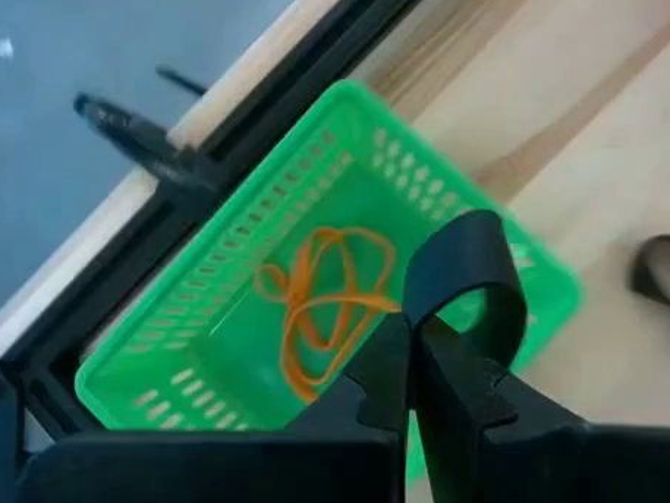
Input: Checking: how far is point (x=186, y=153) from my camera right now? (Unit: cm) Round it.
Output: Estimated at 20 centimetres.
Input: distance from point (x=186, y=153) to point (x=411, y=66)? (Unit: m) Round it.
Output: Roughly 0.11 metres.
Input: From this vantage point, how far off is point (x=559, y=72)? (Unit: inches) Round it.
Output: Estimated at 8 inches.
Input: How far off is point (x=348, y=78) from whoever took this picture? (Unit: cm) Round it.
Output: Point (x=348, y=78) sits about 22 centimetres away.
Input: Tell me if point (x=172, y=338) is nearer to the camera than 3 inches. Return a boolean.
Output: false
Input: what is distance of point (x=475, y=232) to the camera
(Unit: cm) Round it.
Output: Its depth is about 10 centimetres.
